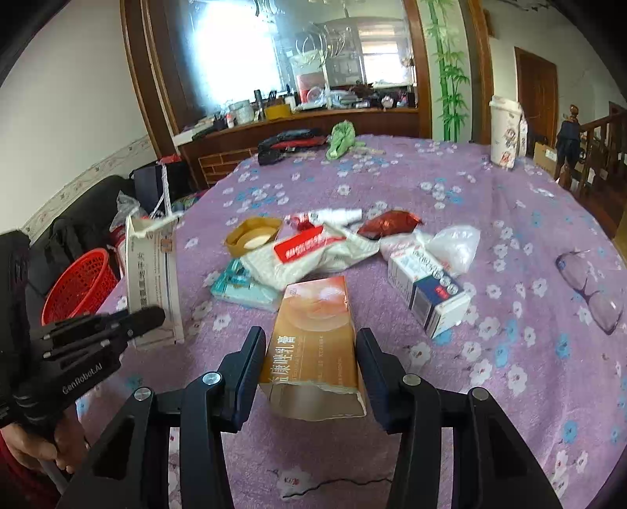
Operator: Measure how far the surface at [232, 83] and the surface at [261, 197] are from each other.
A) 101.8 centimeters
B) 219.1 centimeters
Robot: A
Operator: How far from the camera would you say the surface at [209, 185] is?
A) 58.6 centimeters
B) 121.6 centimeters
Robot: B
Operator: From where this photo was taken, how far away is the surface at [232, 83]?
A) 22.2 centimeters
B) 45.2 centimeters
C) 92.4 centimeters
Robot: C
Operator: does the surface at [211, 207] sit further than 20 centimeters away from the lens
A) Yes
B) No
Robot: A
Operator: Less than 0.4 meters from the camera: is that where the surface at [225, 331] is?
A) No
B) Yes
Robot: B
